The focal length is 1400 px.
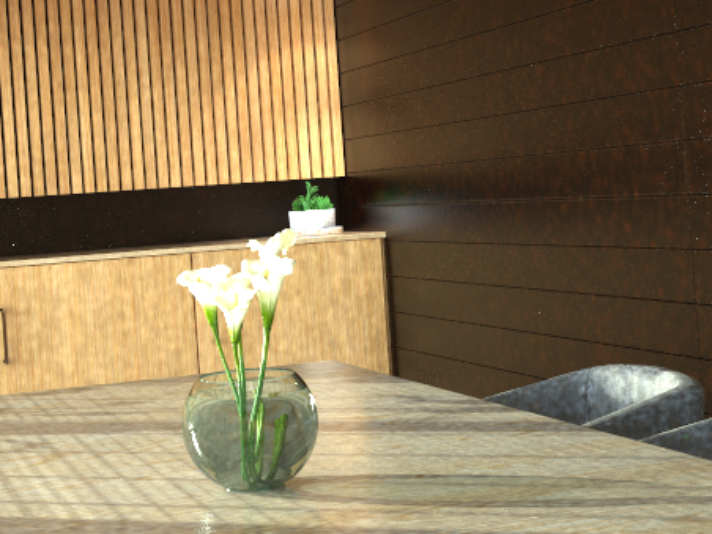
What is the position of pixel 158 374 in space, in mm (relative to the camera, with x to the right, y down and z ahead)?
(-1169, 633, 8229)

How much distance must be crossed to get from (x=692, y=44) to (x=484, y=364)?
2.51 m

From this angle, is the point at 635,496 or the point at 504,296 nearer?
the point at 635,496

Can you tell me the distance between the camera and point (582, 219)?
257 inches

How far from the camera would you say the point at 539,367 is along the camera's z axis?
703 centimetres

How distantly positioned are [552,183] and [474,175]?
0.82 metres

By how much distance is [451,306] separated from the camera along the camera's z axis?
792 centimetres

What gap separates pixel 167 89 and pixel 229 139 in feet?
1.69

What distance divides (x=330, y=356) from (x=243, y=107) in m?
1.72

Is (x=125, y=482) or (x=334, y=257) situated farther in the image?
(x=334, y=257)

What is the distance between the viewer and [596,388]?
459cm

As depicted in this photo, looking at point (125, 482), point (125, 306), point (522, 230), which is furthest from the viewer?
point (125, 306)

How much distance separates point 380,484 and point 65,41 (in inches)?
243

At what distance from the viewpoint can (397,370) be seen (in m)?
8.73

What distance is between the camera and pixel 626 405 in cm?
448

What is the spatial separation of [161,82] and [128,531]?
6.41m

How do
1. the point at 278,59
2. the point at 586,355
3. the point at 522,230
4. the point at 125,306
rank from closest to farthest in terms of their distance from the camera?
the point at 586,355, the point at 522,230, the point at 125,306, the point at 278,59

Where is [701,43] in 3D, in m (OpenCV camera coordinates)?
(1.35, -0.88, 5.57)

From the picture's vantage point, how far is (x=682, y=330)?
5.87 metres

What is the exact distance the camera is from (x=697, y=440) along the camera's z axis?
12.3 ft

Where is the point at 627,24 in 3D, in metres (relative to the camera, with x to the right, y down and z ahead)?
(1.16, -1.04, 6.03)

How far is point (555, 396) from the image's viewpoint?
15.1 ft
